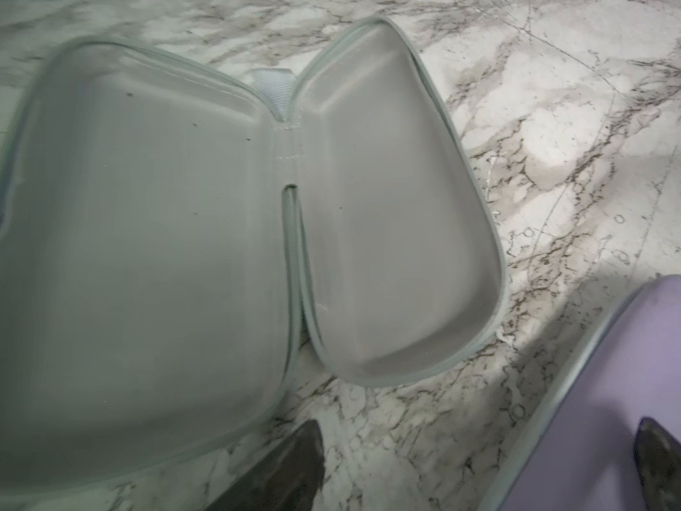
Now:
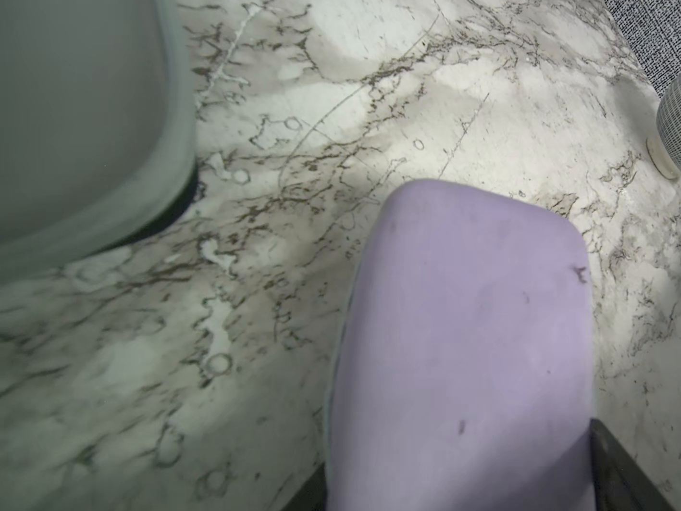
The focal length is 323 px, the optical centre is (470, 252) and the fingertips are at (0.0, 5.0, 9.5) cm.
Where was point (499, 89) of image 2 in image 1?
out of view
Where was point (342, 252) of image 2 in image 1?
[577, 324]
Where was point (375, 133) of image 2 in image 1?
[583, 221]
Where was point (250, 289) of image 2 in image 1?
[526, 358]
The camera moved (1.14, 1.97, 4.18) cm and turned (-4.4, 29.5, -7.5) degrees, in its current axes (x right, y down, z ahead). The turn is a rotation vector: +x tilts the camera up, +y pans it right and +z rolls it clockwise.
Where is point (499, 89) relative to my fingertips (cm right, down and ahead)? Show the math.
In image 1: out of view, so can't triangulate
Depth ~ 20.3 cm
Right of the camera ~ 1.8 cm
Down from the camera ~ -9.6 cm
From the fingertips = (right, down, depth) - fingertips = (1.8, -9.6, 20.3) - (0.0, 5.0, 9.5) = (1.8, -14.6, 10.8) cm
Between the fingers? no
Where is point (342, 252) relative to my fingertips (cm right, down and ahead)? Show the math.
In image 1: (577, 324)
Lens distortion: small
With the camera's turn undone = (577, 324) rotated by (4.4, -29.5, 7.5) degrees = (398, 298)
Disparity in x = 398 - 342 = 56 px
Pixels from centre = 398 - 470 = -72 px
Depth = (focal length * move right - pixels from centre * move ahead) / disparity = (323 * 1.14 - (-72) * 4.18) / 56 = (368.22 - (-300.96)) / 56 = 669.18 / 56 = 11.9 cm
Right of the camera = (x - centre x) * depth / focal length = (342 - 470) * 11.9 / 323 = -4.7 cm
Down from the camera = (y - centre y) * depth / focal length = (252 - 252) * 11.9 / 323 = 0.0 cm
From the fingertips = (right, down, depth) - fingertips = (-4.7, 0.0, 11.9) - (0.0, 5.0, 9.5) = (-4.7, -5.0, 2.4) cm
Between the fingers? no
